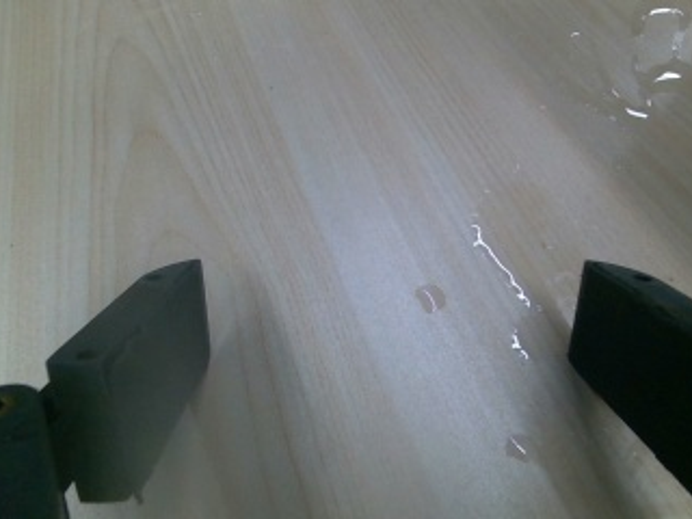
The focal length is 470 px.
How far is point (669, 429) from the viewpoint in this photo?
66mm

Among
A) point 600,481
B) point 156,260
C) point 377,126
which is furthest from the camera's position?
point 377,126

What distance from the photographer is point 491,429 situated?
9.5 cm

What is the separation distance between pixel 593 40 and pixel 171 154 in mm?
139

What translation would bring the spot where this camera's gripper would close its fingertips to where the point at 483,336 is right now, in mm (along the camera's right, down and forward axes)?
(21, 11, -8)

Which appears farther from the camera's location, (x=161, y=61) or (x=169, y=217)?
(x=161, y=61)

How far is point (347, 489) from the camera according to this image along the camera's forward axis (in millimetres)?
90

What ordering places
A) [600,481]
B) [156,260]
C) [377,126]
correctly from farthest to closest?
[377,126], [156,260], [600,481]

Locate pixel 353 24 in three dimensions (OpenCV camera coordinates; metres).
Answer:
(0.003, -0.079, 0.158)

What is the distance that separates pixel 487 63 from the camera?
0.148 metres

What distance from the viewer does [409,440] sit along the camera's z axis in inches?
3.72

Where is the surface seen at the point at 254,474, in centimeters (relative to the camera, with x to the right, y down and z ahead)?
(-1.8, 4.2, 9.2)

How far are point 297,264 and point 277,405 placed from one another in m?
0.033

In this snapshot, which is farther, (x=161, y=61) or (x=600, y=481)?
(x=161, y=61)

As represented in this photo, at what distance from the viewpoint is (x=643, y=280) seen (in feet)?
0.249

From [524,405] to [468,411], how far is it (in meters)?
0.012

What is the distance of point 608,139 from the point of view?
0.133 meters

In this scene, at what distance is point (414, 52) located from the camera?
5.94 inches

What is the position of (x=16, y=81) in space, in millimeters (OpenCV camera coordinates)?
(-103, -56, 146)

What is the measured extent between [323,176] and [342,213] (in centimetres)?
1.3

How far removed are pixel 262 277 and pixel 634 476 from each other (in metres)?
0.088

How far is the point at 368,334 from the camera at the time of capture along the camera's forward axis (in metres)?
0.105

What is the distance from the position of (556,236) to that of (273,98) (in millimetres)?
89

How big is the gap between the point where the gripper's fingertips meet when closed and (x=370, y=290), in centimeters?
0.4

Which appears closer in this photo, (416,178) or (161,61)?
(416,178)

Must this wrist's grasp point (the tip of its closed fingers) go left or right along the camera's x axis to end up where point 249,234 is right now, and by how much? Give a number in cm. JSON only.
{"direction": "left", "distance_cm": 3.3}

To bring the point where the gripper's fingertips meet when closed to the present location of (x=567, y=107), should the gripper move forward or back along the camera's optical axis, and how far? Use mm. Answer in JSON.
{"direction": "forward", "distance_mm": 26}
